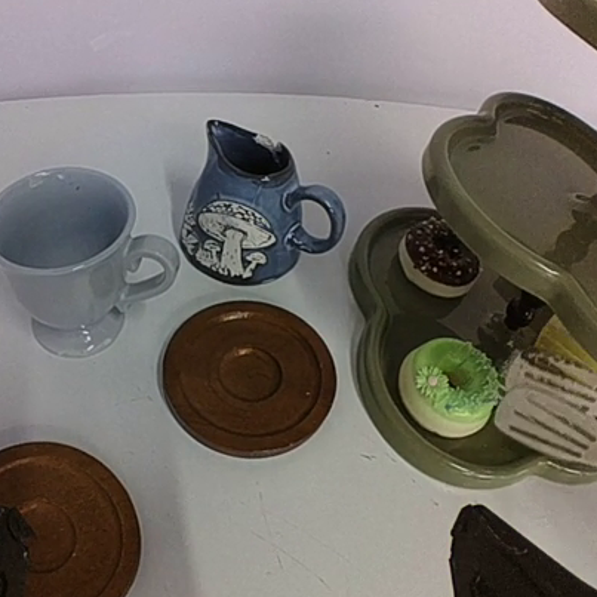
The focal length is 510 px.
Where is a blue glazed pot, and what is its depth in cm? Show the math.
Position in the image: (245, 237)
Opposite edges: (193, 194), (342, 231)
Size in the image = √((342 - 193)² + (231 - 194)²) = 154 px
True size ≈ 10.7 cm
Distance from the camera = focal length × true size / size in the image = 510 × 10.7 / 154 = 35.4 cm
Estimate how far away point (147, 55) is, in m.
0.525
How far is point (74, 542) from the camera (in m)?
0.234
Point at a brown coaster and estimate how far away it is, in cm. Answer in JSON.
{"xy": [73, 501], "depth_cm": 24.7}
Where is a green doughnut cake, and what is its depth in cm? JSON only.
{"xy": [449, 382], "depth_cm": 31.1}
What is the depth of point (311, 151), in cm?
50.0
